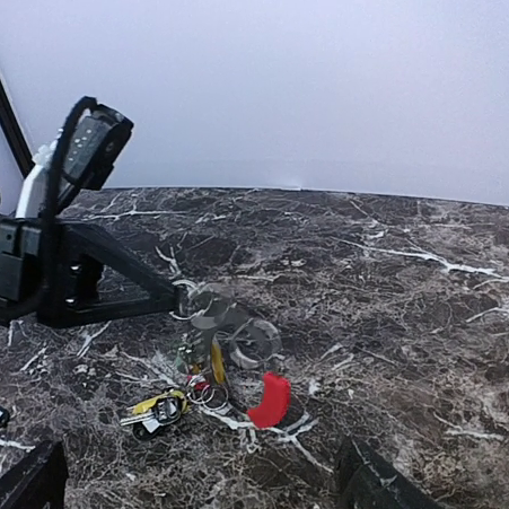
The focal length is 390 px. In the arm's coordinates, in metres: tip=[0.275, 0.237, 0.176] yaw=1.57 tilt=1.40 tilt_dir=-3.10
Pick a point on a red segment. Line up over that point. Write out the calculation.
Red segment: pixel (271, 411)
Going straight down, the gripper lands: below the picture
Offset right in the picture ≈ 0.018 m
Offset up in the picture ≈ 0.111 m
Picture right, in the arm's axes = (cos(yaw), sin(yaw)) = (cos(1.57), sin(1.57)) = (0.001, 1.000)
Picture up, in the arm's axes = (-sin(yaw), cos(yaw)) = (-1.000, 0.001)
Move = offset right × picture right + offset up × picture up = 0.018 × (0.001, 1.000) + 0.111 × (-1.000, 0.001) = (-0.111, 0.018) m
New position = tip + move = (0.275, 0.237) + (-0.111, 0.018) = (0.164, 0.255) m
Length of the move = √((-0.111)² + 0.018²) = 0.112 m
Lined up to begin with (within 0.02 m)? 0.112 ≥ 0.02, so no
